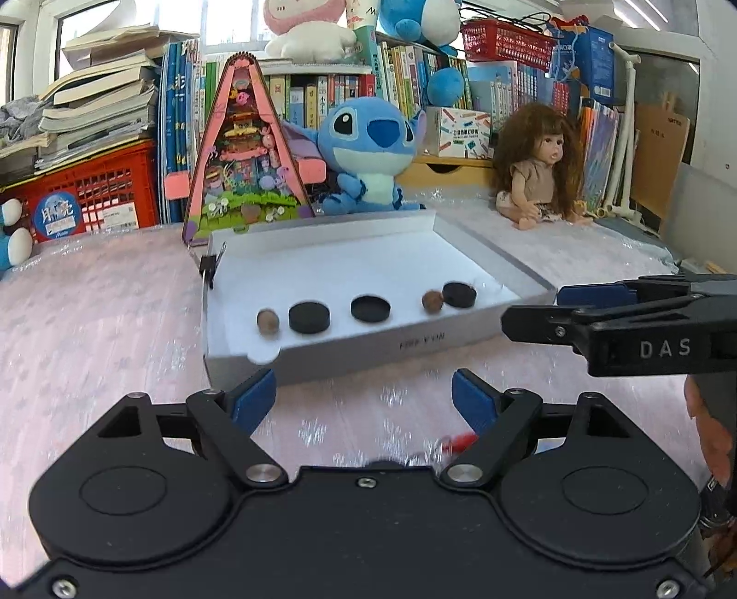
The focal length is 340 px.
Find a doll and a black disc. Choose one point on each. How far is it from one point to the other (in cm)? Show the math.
Doll: pixel (538, 165), depth ≈ 55.5 cm
Black disc: pixel (308, 317), depth ≈ 27.0 cm
Offset in the image plane ≈ 44.7 cm
Depth offset = 55.5 - 27.0 = 28.5 cm
Total distance = √(offset in the image plane² + depth offset²) = √(44.7² + 28.5²) = 53.0 cm
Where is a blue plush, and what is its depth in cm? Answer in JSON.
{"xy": [364, 138], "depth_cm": 42.9}
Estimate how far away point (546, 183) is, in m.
0.57
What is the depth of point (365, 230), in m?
0.44
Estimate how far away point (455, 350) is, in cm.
26.2
